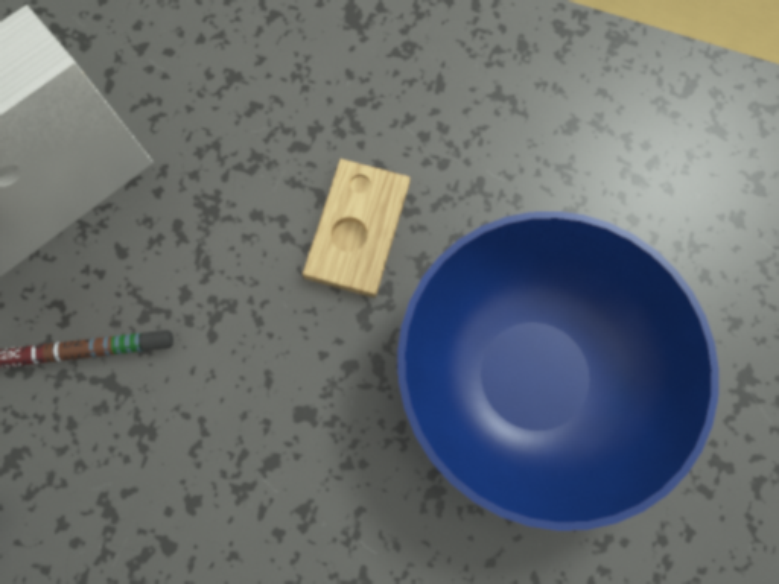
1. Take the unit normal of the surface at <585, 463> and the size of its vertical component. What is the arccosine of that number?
44°
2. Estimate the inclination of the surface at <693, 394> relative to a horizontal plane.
73°
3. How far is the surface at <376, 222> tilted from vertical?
89°
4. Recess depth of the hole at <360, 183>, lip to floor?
0.003 m
